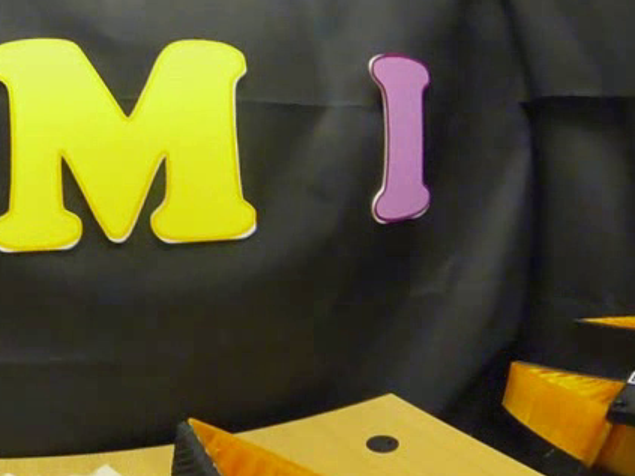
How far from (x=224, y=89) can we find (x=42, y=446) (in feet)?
1.975

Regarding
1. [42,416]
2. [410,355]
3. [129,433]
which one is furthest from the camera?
[410,355]

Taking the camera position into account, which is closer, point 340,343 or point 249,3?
point 249,3

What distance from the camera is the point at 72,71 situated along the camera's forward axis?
1.597 feet

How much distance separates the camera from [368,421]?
75.1 centimetres

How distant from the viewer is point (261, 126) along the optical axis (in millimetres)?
632

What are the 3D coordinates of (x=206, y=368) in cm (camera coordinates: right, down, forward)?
(-14.3, 20.5, 63.7)

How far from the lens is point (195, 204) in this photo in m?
0.585

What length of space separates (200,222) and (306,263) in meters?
0.180

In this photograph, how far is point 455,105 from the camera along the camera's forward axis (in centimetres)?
85.5

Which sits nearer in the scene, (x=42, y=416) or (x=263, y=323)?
(x=42, y=416)

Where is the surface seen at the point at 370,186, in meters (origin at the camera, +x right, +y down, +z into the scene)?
(0.084, -0.084, 0.737)

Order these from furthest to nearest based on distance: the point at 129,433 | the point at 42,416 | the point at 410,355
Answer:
the point at 410,355, the point at 129,433, the point at 42,416

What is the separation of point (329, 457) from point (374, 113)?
0.561 metres

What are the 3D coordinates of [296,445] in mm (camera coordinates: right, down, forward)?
(-1, 337, 660)

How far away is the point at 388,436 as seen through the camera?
0.704 metres

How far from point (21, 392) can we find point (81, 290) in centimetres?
17.7

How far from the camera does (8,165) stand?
1.507ft

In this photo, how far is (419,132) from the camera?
78.8 centimetres

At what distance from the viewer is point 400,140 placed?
0.760 meters

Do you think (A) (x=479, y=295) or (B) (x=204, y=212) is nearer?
(B) (x=204, y=212)

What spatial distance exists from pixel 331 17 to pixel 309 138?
0.225m

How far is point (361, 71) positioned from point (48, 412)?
711mm
